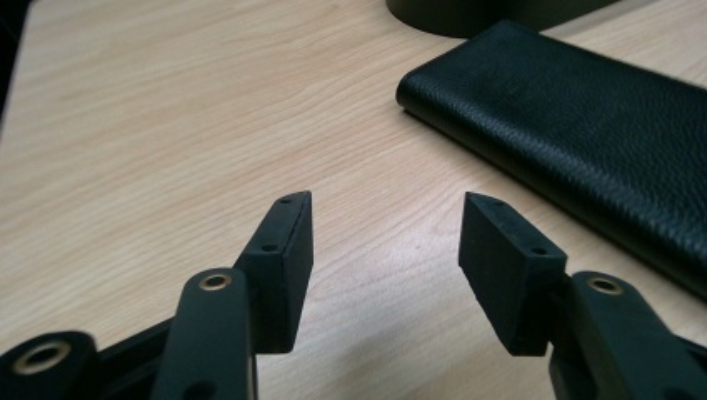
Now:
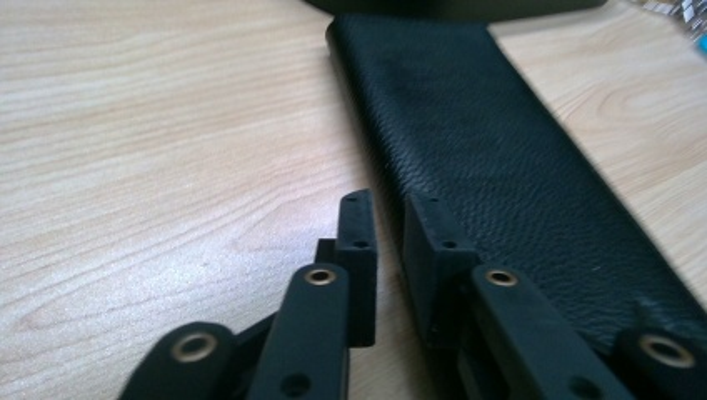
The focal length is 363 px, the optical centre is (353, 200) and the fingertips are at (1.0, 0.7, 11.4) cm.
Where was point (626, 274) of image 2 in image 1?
out of view
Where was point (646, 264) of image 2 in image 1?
out of view
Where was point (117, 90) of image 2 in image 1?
[309, 130]
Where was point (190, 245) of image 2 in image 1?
[402, 234]
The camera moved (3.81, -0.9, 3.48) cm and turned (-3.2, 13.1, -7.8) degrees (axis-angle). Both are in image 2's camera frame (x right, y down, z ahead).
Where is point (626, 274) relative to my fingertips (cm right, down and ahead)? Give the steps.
Same point in image 1: out of view, so can't triangulate
Depth by eye ≈ 10.6 cm
Right of the camera = (x - centre x) × depth / focal length = (626 - 353) × 10.6 / 363 = 8.0 cm
Down from the camera = (y - centre y) × depth / focal length = (274 - 200) × 10.6 / 363 = 2.2 cm
Offset = (right, down, depth) - fingertips = (8.0, 2.2, 10.6) - (1.0, 0.7, 11.4) = (7.0, 1.5, -0.8) cm
Is that point where the fingertips would close? no
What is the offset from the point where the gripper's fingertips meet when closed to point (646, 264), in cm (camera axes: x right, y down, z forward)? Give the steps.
Same point in image 1: out of view, so can't triangulate
Depth by eye ≈ 11.1 cm
Right of the camera = (x - centre x) × depth / focal length = (646 - 353) × 11.1 / 363 = 9.0 cm
Down from the camera = (y - centre y) × depth / focal length = (264 - 200) × 11.1 / 363 = 2.0 cm
Offset = (right, down, depth) - fingertips = (9.0, 2.0, 11.1) - (1.0, 0.7, 11.4) = (8.0, 1.3, -0.3) cm
Is that point where the fingertips would close? no
